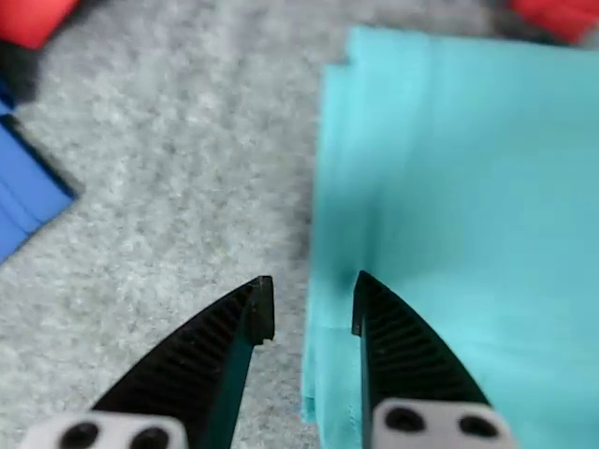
Say the depth of the teal shirt seen at x=449, y=187.
1) 11.8 cm
2) 17.5 cm
3) 25.9 cm
1
please estimate depth for the spot at pixel x=67, y=366
1) 15.8 cm
2) 35.6 cm
3) 23.8 cm
4) 10.6 cm
1
Find the distance between the spot at pixel x=80, y=67 and the camera.
1) 35.6 cm
2) 10.7 cm
3) 19.5 cm
2
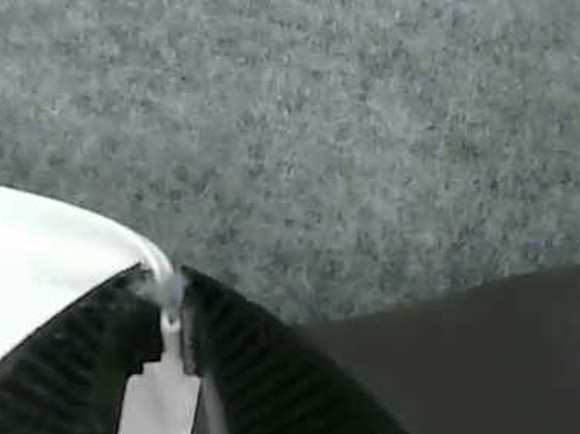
Say the depth of the dark shirt seen at x=527, y=373.
1) 17.2 cm
2) 11.1 cm
1
please estimate depth for the spot at pixel x=198, y=136
1) 17.5 cm
2) 5.7 cm
3) 30.6 cm
4) 10.0 cm
1
Find the distance between the spot at pixel x=104, y=171 and the camera.
1) 25.9 cm
2) 16.7 cm
2
